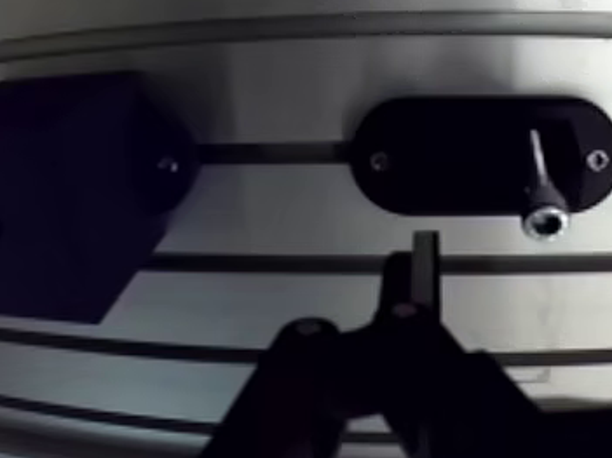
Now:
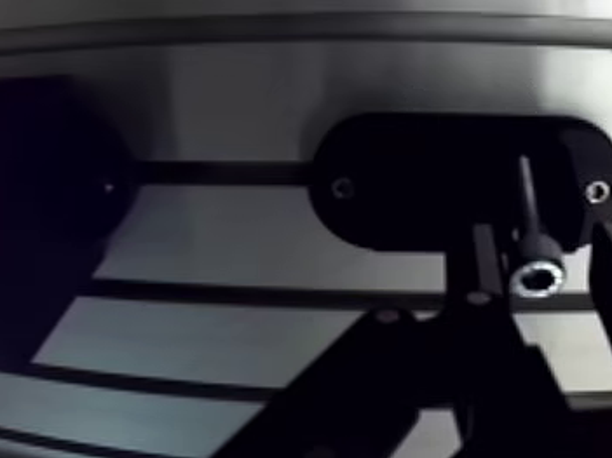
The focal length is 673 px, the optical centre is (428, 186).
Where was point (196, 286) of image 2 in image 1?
[247, 258]
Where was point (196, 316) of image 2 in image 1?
[247, 284]
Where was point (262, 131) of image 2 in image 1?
[309, 115]
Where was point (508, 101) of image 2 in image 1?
[519, 85]
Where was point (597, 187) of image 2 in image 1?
[597, 156]
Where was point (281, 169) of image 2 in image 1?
[326, 148]
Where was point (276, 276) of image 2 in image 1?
[320, 244]
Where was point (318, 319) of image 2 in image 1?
[357, 284]
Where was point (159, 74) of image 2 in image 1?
[218, 68]
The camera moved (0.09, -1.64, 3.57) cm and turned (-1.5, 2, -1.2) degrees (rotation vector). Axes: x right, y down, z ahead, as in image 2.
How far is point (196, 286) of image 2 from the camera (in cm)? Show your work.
Match in image 1: (247, 258)
Lens distortion: too large to triangulate
Estimated depth ~ 24.7 cm
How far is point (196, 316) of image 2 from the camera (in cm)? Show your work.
Match in image 1: (247, 284)
Lens distortion: too large to triangulate
Estimated depth ~ 24.7 cm
